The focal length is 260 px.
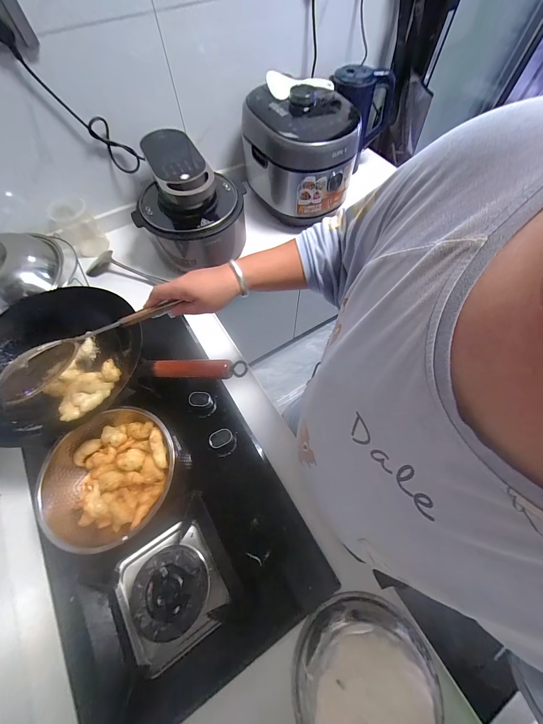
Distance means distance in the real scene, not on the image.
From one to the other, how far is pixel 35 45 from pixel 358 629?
1.260 metres

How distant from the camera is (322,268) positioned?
1.307 feet

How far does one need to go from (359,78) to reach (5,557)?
4.778 ft

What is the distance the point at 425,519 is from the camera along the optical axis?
215 millimetres

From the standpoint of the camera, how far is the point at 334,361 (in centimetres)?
27.5

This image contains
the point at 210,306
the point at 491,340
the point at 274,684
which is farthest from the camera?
the point at 274,684

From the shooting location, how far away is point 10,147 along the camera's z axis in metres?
0.693

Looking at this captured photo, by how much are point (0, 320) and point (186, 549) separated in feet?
1.955

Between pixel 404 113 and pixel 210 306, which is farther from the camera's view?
pixel 404 113

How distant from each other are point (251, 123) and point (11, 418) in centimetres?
87.5

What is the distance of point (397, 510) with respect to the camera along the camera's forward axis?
0.241 metres

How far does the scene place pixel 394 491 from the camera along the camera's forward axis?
241mm

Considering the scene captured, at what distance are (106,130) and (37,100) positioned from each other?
0.456 feet

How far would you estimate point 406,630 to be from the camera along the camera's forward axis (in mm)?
443

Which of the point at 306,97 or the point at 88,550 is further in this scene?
the point at 306,97

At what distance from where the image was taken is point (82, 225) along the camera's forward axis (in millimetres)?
832

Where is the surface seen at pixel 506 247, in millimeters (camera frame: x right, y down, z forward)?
(142, -69, 158)

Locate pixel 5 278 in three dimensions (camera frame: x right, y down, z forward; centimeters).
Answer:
(-67.1, -21.1, 66.3)

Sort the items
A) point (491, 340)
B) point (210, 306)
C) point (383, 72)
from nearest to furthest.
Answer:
point (491, 340)
point (210, 306)
point (383, 72)

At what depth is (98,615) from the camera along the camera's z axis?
428 mm

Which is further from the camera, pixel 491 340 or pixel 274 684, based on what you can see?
pixel 274 684

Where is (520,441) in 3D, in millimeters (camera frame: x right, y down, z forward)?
(147, 47, 154)

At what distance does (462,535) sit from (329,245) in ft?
1.186
